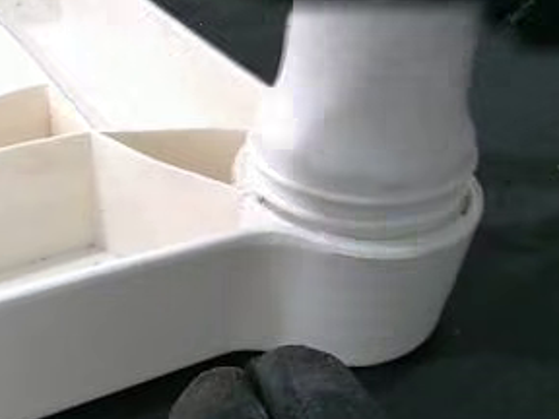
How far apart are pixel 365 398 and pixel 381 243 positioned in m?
0.088

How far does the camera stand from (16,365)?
15.0cm

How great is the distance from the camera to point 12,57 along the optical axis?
0.749ft

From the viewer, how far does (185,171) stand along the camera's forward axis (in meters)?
0.184

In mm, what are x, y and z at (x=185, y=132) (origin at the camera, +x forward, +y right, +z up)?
(200, -23, 19)

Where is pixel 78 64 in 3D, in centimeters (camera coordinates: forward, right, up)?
(30.4, -7.6, 5.4)

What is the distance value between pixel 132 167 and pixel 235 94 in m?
0.043

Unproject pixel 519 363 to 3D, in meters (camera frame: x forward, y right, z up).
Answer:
(0.195, 0.058, -0.038)

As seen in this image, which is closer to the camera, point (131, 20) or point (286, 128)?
point (286, 128)

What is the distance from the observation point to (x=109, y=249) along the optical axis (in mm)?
209

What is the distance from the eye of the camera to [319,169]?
0.550 ft

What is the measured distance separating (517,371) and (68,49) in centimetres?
21.1

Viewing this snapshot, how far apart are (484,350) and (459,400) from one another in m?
0.020

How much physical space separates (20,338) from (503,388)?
11.0 centimetres

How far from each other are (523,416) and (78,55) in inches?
8.32

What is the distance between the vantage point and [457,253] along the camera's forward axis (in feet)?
0.589

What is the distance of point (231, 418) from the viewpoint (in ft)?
0.242

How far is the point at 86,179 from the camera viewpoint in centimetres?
20.2

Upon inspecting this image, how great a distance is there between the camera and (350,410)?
0.251 ft
